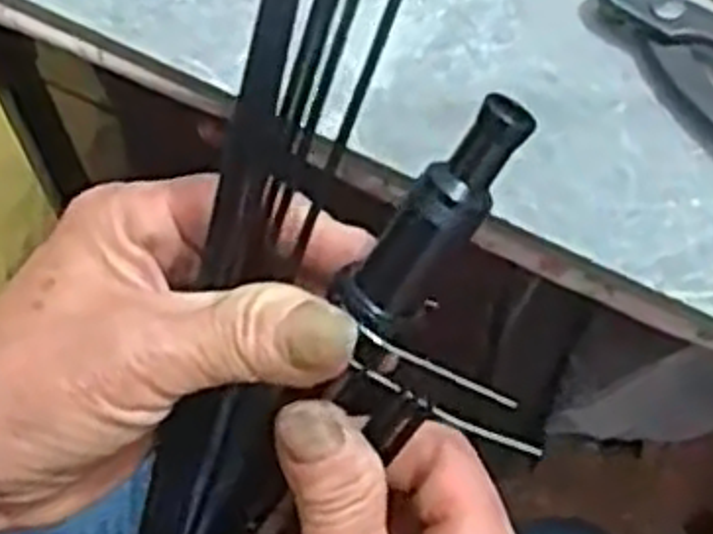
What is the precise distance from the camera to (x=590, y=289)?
1.339 feet

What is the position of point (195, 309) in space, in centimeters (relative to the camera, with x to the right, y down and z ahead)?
(-4.0, 1.1, 28.7)

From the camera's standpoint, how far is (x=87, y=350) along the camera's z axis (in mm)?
277

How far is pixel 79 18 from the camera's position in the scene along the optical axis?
1.456 feet

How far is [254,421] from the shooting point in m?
0.343

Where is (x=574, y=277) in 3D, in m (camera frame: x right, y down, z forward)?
(0.078, 0.004, 0.407)

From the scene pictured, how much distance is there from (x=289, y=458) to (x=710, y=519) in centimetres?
94.0

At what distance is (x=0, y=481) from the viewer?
0.932 ft

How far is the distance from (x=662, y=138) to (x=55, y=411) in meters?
0.242

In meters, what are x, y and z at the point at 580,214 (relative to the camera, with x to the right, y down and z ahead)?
(0.078, -0.018, 0.399)

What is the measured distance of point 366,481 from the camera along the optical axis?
0.291 meters

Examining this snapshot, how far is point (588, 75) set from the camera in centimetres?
42.5

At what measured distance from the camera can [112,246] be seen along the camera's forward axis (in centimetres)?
29.7

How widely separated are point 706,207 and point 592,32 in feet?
0.269

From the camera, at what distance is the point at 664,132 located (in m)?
0.414
